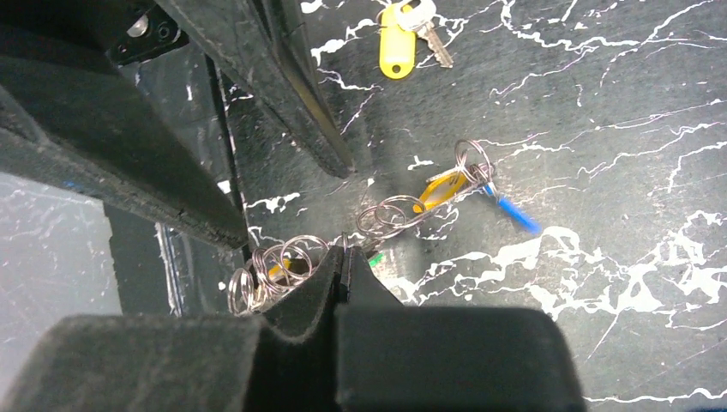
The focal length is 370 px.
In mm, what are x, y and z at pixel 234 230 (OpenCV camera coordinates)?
(-41, 7, 118)

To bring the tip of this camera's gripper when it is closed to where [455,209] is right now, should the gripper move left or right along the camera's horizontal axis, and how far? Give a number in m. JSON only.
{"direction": "right", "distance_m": 0.066}

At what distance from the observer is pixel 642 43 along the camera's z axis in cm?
21.1

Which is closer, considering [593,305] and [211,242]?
[211,242]

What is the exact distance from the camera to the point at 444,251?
240mm

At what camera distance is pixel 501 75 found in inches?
9.04

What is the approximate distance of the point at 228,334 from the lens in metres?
0.032

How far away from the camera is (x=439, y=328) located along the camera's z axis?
3.3cm

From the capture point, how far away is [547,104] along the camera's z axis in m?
0.224

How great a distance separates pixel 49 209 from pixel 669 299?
1.526 feet

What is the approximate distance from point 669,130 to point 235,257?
0.292 meters

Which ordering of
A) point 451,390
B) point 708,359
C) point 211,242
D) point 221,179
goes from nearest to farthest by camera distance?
point 451,390 → point 211,242 → point 708,359 → point 221,179

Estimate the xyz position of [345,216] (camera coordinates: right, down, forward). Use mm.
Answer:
(-13, 5, 256)

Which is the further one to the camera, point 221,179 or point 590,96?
point 221,179

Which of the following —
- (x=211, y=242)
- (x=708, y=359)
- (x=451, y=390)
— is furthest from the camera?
(x=708, y=359)

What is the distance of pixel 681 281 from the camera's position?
209mm

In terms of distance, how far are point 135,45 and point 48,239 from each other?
185 millimetres

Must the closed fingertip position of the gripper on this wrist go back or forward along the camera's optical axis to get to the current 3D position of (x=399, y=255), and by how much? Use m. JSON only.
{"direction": "forward", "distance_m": 0.098}

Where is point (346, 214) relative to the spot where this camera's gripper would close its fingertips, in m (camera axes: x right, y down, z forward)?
(-0.004, -0.015, 0.106)

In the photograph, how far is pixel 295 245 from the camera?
265 millimetres

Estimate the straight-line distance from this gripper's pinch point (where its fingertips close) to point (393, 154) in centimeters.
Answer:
11.5

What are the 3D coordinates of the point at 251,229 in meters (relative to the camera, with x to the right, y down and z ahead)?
(-0.083, 0.015, 0.273)

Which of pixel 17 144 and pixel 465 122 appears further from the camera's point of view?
pixel 465 122

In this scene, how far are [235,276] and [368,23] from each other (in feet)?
0.662

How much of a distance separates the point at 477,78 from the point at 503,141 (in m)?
0.043

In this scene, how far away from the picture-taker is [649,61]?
21.0cm

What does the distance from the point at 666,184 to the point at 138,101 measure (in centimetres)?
26.1
